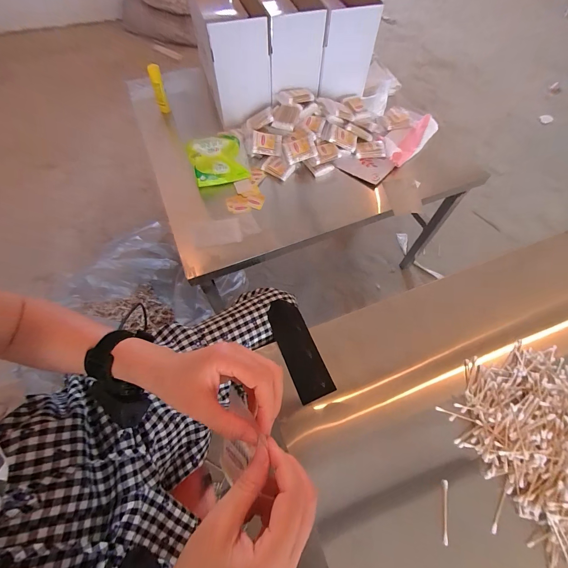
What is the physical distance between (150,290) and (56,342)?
2.282 ft

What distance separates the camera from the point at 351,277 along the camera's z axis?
1122 mm

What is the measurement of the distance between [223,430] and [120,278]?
0.73 metres

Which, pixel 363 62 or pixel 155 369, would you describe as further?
pixel 363 62

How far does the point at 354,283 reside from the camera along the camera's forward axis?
1140mm

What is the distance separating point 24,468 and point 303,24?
35.96 inches

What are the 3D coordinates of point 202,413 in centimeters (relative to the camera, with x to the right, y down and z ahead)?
(-6.8, 10.8, 23.8)

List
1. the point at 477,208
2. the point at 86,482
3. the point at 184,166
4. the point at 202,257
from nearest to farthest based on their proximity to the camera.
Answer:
the point at 86,482 → the point at 202,257 → the point at 184,166 → the point at 477,208

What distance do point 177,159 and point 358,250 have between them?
26.78 inches

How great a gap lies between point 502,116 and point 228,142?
1776 mm

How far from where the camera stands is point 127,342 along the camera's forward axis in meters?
0.30

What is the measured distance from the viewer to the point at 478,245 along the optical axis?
4.201 ft

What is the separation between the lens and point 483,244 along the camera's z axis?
1.29 meters

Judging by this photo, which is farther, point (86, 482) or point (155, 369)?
point (86, 482)

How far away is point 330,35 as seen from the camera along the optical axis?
2.319 feet

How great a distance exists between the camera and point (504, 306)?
2.008 feet

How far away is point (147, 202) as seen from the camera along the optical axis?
1.38 m

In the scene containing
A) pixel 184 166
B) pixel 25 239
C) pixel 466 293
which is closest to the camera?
pixel 466 293

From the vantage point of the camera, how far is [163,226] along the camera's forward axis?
1111mm

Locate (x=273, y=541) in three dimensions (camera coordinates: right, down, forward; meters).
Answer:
(-0.007, 0.166, 0.185)

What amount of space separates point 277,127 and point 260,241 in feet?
1.08

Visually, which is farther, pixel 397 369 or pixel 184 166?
pixel 184 166

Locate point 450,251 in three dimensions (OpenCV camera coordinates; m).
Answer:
(0.748, -0.146, 1.286)
